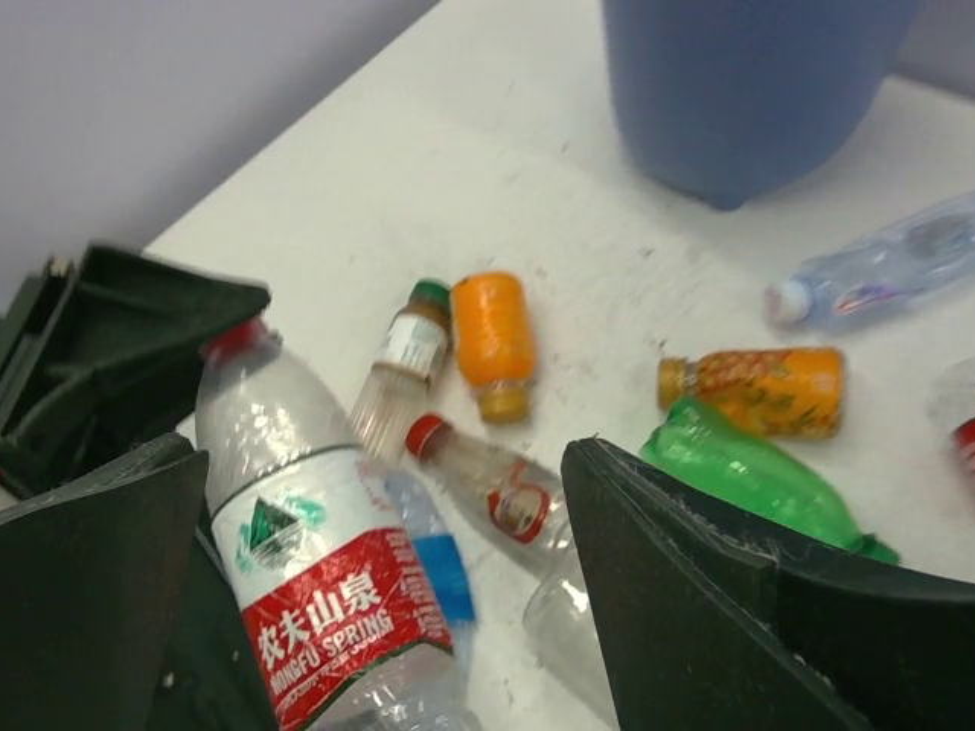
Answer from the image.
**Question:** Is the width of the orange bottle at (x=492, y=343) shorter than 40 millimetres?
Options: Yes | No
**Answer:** No

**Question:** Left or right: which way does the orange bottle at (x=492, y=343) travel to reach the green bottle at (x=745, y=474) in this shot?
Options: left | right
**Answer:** right

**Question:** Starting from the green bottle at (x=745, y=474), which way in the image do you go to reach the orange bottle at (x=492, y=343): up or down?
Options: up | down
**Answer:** up

